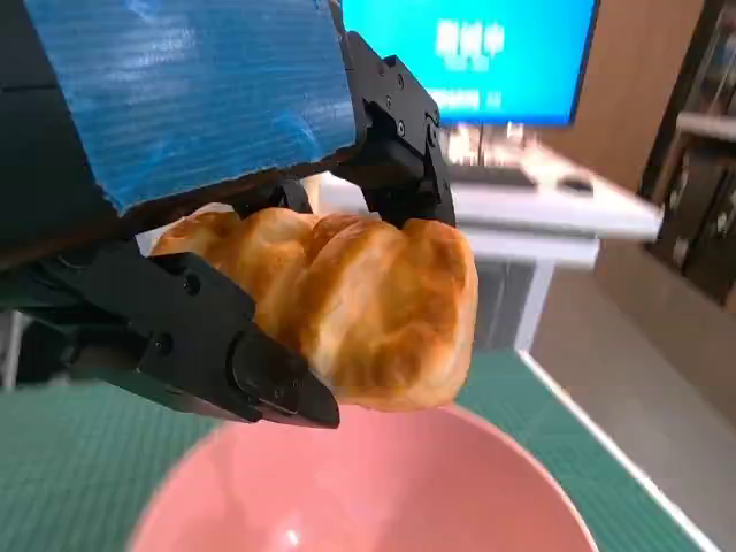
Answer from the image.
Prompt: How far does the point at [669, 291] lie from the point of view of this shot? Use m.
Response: approx. 2.380 m

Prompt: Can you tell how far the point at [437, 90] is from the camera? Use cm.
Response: approx. 98.3 cm

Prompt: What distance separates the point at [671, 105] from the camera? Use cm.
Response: approx. 246.8 cm

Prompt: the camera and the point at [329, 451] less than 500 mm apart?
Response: yes

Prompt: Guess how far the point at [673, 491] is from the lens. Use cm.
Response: approx. 121.2 cm

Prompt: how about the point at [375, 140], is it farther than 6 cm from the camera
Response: yes

